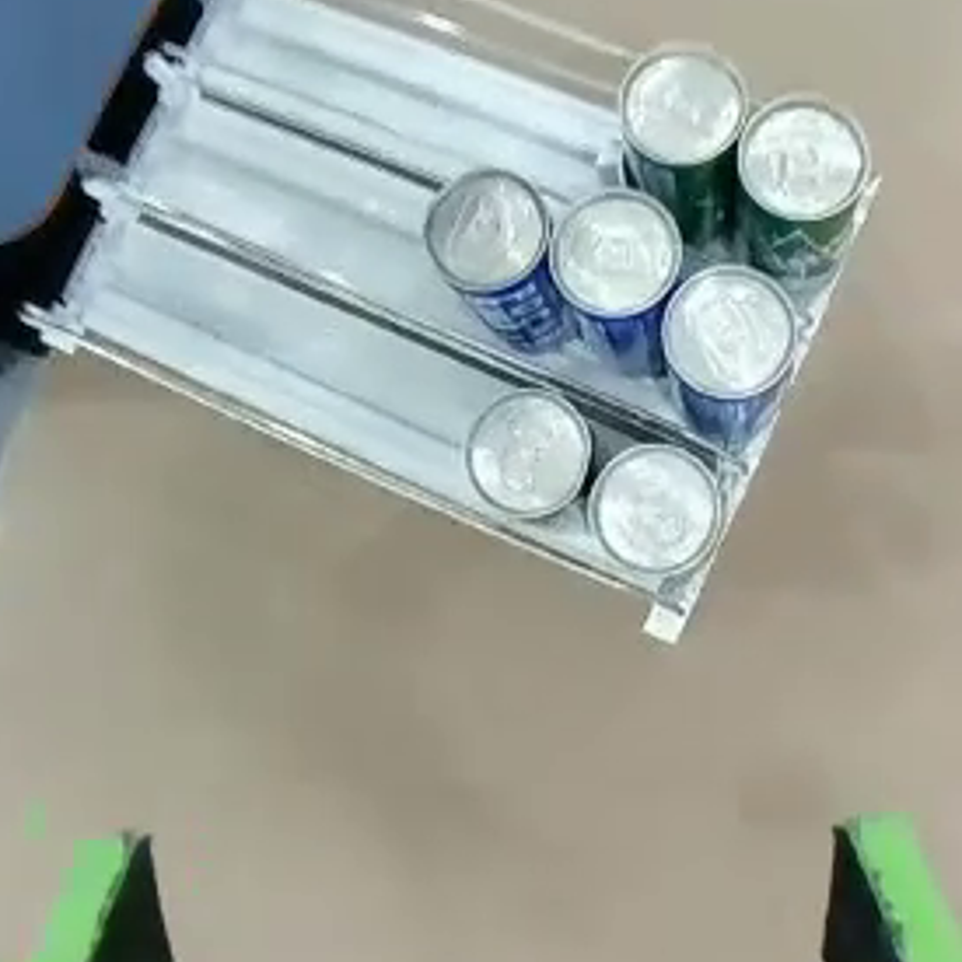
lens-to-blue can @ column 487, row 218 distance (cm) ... 50
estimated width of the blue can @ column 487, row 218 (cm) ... 4
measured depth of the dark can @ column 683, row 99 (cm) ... 49
